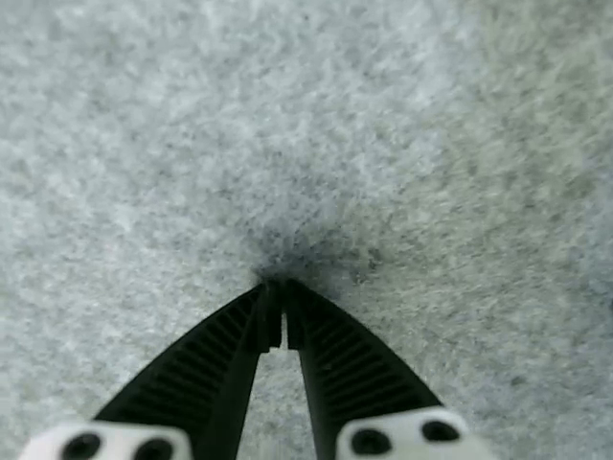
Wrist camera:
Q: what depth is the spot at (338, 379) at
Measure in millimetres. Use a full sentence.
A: The spot at (338, 379) is at a depth of 92 mm.
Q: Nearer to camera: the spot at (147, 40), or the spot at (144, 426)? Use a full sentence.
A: In the depth comparison of the spot at (147, 40) and the spot at (144, 426), the closer one is the spot at (144, 426).
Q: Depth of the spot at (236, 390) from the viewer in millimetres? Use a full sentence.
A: Measured from the camera, the spot at (236, 390) is 102 mm away.
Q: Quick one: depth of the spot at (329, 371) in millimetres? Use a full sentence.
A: The spot at (329, 371) sits 94 mm from the camera.
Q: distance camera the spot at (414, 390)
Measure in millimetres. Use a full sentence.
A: As far as I can tell, the spot at (414, 390) is 87 mm from the camera.
